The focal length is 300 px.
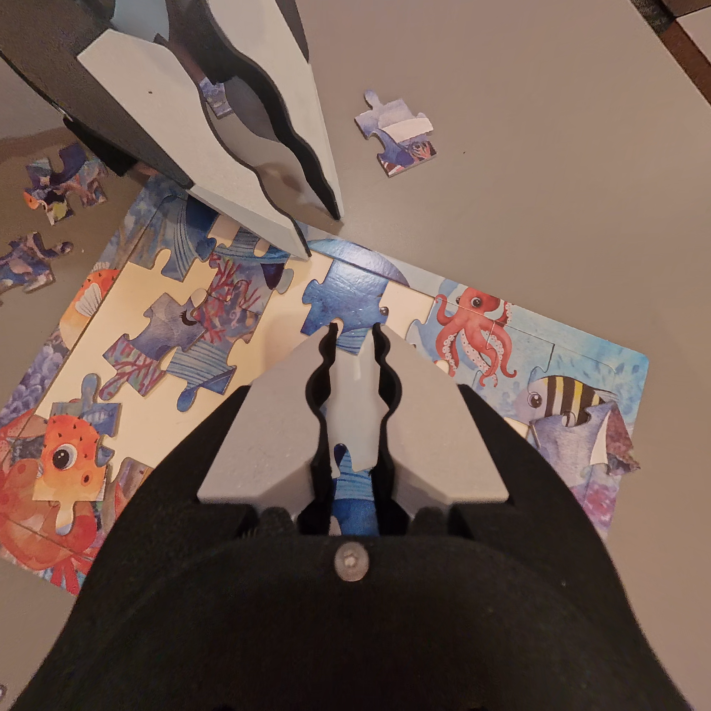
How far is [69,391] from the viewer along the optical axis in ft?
0.52

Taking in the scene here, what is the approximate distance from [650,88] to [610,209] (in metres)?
0.10

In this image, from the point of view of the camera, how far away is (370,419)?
0.15 metres

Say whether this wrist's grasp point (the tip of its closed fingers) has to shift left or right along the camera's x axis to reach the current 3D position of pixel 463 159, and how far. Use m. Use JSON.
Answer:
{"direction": "right", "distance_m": 0.066}

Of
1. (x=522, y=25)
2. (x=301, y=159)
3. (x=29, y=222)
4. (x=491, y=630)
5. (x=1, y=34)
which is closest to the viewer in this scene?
(x=491, y=630)

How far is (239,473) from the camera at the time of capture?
6.7 centimetres

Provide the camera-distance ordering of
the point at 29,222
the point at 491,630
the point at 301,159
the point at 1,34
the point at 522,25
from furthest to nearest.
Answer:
the point at 522,25 → the point at 29,222 → the point at 301,159 → the point at 1,34 → the point at 491,630

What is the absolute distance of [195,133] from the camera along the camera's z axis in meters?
0.11

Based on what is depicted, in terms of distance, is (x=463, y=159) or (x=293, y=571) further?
(x=463, y=159)

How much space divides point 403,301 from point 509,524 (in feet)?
0.41

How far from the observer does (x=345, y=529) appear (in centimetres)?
14.5

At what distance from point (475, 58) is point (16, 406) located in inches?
13.53

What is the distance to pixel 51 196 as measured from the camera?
17.9 centimetres

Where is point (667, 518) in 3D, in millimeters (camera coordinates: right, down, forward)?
(152, 79, 145)

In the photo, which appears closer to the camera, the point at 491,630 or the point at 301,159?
the point at 491,630

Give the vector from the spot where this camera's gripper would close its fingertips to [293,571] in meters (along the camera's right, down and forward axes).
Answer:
(-0.011, 0.050, -0.104)

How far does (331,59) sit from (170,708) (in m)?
0.29

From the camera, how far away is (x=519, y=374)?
159 mm

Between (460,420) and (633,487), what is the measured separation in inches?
5.37

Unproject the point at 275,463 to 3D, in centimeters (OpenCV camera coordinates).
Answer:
(-1.9, 2.5, 7.0)

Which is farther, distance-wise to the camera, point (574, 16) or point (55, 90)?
point (574, 16)

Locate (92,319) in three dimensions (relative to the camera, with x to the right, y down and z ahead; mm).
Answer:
(-145, -20, 165)

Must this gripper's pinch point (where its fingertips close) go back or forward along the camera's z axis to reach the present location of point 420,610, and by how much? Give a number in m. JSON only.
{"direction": "back", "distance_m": 0.108}

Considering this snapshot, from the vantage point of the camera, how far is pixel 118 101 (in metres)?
0.10

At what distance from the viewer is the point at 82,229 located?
6.90 inches

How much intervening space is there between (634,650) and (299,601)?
50mm

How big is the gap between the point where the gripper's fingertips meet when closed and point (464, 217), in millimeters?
96
